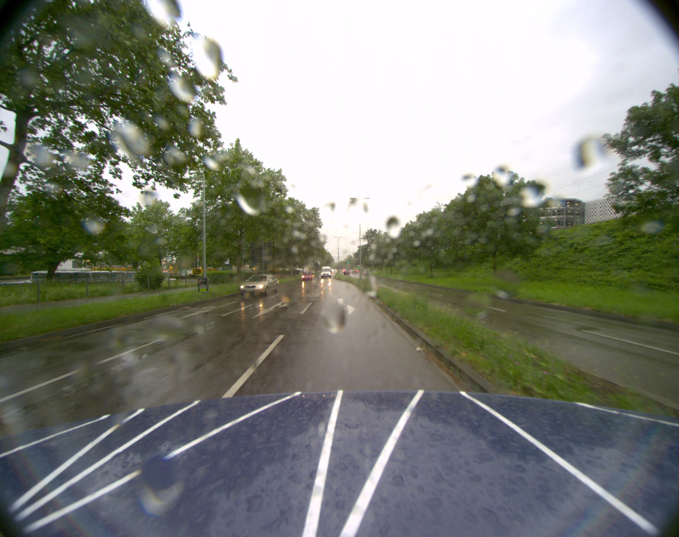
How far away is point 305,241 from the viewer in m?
47.0

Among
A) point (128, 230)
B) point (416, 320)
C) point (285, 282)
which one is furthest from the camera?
point (285, 282)

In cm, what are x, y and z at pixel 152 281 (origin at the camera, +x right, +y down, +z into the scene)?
(-1712, 97, 2165)

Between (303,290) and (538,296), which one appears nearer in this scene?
(538,296)

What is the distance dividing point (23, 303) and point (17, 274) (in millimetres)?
24673

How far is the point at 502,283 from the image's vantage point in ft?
68.4

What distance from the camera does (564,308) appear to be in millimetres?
10489

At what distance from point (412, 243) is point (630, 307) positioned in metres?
27.0

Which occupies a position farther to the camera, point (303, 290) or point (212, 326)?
point (303, 290)

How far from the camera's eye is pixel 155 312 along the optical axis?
9.81m

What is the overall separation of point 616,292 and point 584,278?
3489 millimetres

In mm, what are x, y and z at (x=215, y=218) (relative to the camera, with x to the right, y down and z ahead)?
(-10141, -4230, 19233)

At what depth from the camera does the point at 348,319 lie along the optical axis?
816cm

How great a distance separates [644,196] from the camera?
9.46 metres

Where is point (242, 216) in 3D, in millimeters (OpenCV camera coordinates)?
(-9514, -5256, 23151)

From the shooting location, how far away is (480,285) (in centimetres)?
2108

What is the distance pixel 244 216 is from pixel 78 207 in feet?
33.3

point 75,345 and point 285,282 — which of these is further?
point 285,282

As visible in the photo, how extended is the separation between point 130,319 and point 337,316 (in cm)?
746

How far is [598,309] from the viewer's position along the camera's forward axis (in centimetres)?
932

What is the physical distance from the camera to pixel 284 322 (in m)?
8.03

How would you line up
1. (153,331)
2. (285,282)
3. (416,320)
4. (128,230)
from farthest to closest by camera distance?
(285,282) > (128,230) > (153,331) > (416,320)

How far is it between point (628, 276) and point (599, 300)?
5.98 meters
